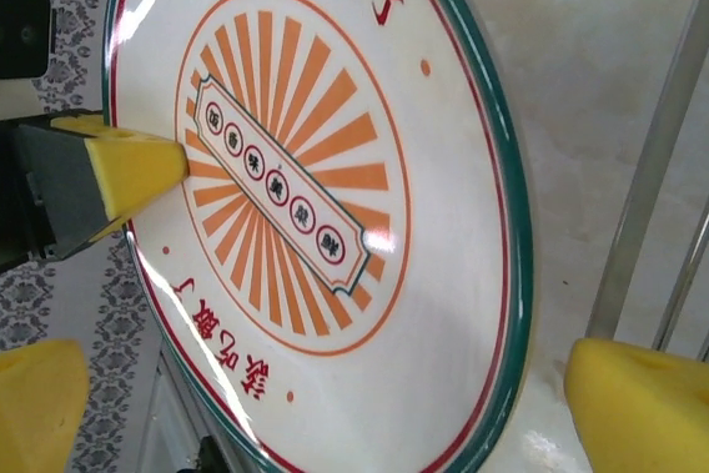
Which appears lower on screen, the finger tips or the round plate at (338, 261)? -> the finger tips
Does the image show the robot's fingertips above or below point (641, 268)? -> below
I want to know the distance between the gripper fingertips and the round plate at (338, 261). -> 53 millimeters
